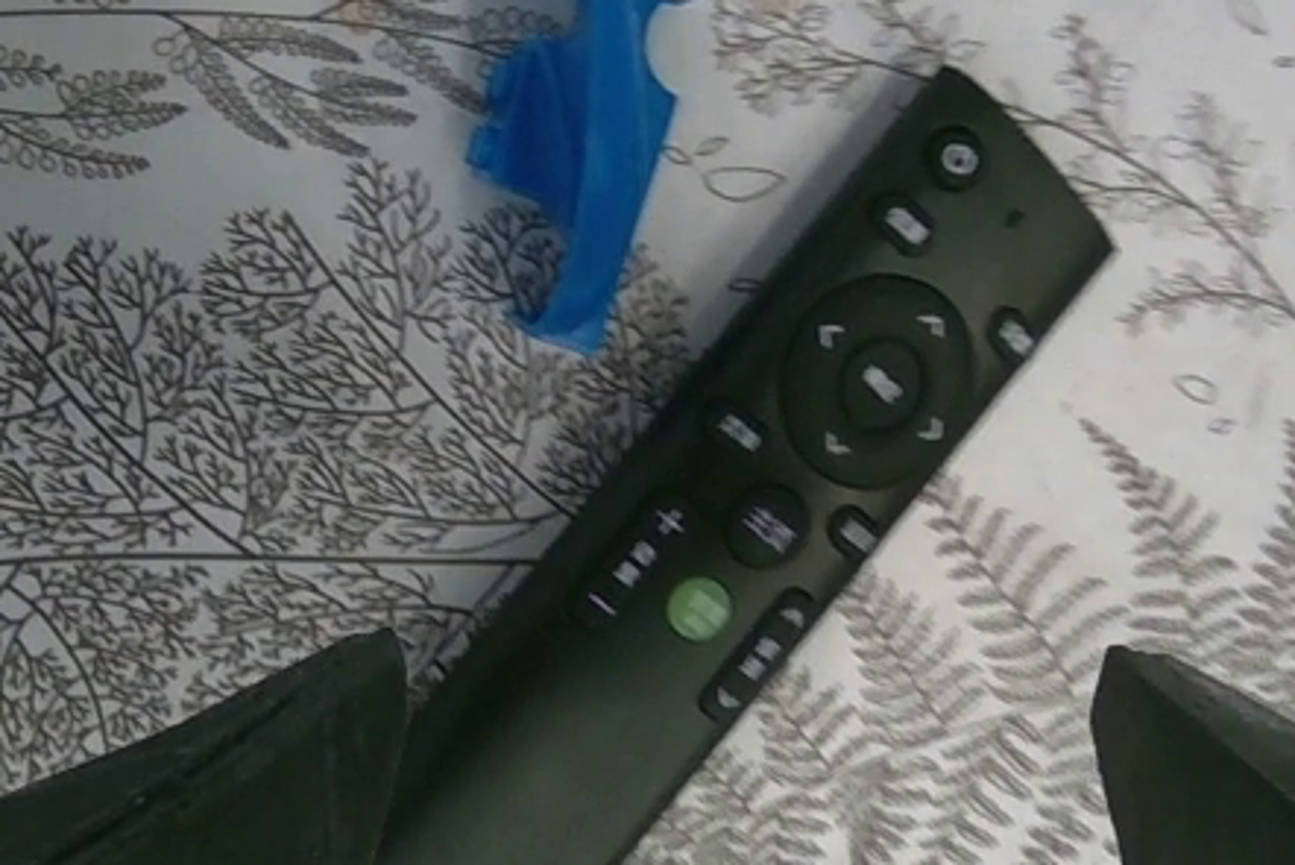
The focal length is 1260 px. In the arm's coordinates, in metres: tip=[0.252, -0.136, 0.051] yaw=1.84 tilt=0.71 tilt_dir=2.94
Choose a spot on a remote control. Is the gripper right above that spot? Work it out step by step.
Remote control: at (777, 497)
Where the gripper would land: (679, 616)
Gap right in the picture ≈ 0.014 m
Gap up in the picture ≈ 0.015 m
Picture right, in the arm's axes = (cos(yaw), sin(yaw)) = (cos(1.84), sin(1.84)) = (-0.266, 0.964)
Picture up, in the arm's axes = (-sin(yaw), cos(yaw)) = (-0.964, -0.266)
Move = gap right · picture right + gap up · picture up = 0.014 · (-0.266, 0.964) + 0.015 · (-0.964, -0.266) = (-0.018, 0.010) m
Target = tip + move = (0.252, -0.136) + (-0.018, 0.010) = (0.234, -0.126) m
Distance to move = √((-0.018)² + 0.010²) = 0.021 m
Lined up (within 0.02 m)? 0.021 ≥ 0.02, so no
